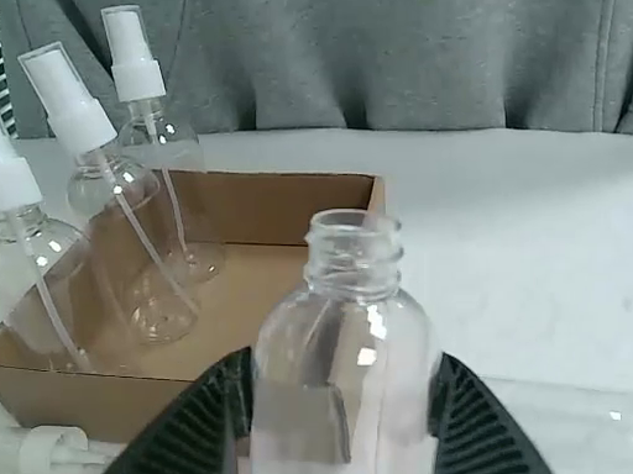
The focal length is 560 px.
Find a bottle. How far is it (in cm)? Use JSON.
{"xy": [352, 464], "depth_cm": 12.5}
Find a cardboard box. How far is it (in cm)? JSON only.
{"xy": [261, 211], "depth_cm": 36.9}
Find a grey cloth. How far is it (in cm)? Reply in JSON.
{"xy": [624, 59], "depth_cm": 41.7}
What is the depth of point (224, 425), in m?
0.108
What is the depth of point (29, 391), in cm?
24.6
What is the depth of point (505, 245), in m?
0.372
